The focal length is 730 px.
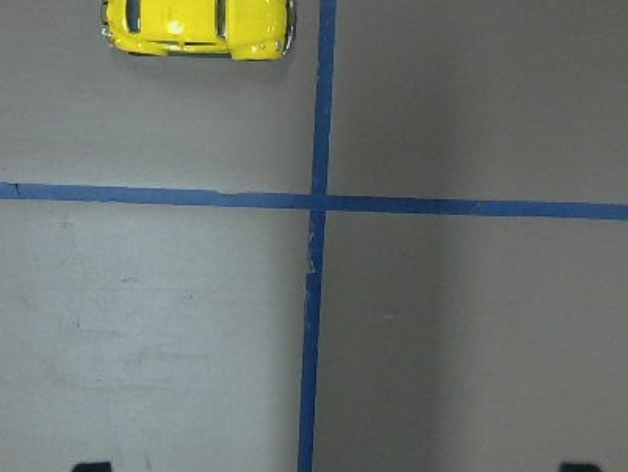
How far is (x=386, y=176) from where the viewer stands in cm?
46.4

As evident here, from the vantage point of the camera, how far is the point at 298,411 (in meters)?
0.489

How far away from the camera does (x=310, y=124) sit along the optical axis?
455 mm

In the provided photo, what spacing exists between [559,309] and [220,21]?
28.5cm

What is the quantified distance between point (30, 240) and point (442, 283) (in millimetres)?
267

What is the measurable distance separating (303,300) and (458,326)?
104 mm

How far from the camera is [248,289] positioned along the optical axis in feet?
1.547

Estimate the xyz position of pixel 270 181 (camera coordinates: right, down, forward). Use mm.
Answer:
(-28, -35, 460)

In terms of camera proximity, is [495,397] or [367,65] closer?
[367,65]

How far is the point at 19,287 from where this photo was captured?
1.515 ft

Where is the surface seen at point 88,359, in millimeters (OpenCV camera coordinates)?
(-149, 82, 473)

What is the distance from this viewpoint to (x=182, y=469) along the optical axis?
0.492 meters

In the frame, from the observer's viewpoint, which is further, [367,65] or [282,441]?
[282,441]

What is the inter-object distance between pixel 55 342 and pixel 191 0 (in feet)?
0.773

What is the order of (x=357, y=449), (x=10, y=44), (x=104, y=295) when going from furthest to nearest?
(x=357, y=449) > (x=104, y=295) > (x=10, y=44)

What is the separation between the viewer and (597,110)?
46.4cm

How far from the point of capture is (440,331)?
0.485 m

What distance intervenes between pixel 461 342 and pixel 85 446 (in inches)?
10.26

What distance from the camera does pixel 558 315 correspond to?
488mm

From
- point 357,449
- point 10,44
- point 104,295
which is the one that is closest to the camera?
point 10,44

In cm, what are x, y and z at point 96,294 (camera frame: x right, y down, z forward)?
(-14.1, 3.8, 46.6)

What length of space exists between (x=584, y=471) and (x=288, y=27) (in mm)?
343

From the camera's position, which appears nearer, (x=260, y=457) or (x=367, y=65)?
(x=367, y=65)
